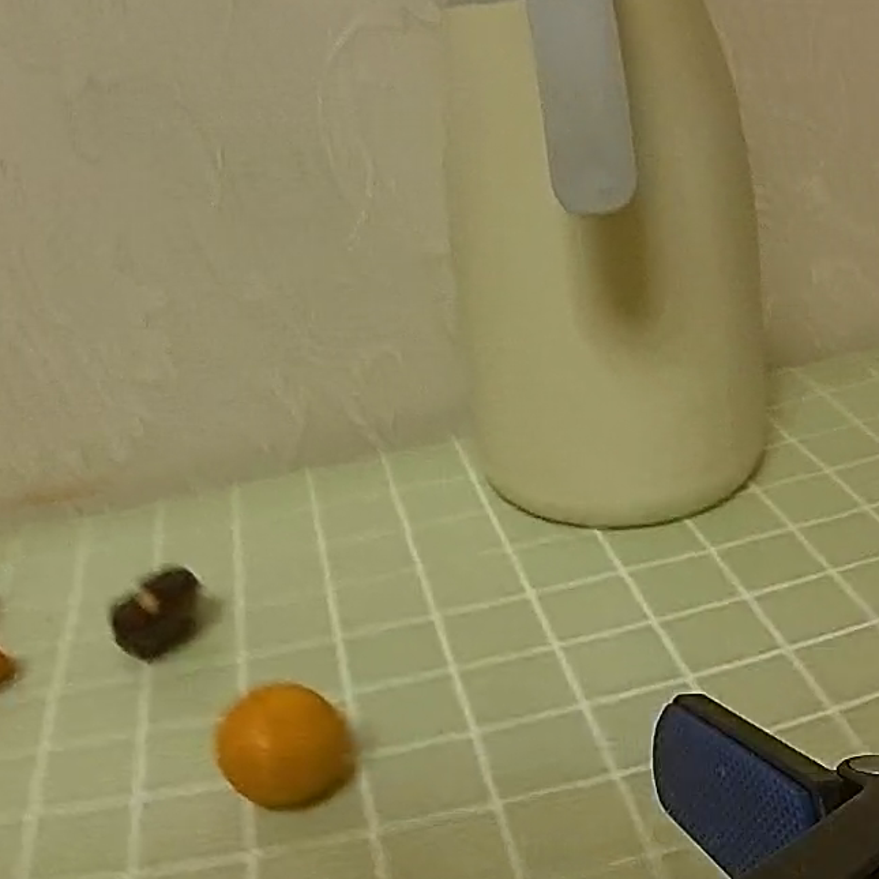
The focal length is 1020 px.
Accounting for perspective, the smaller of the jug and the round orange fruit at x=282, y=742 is the round orange fruit.
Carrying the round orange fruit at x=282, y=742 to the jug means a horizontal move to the right in the frame.
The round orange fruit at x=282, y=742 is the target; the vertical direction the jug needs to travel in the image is down.
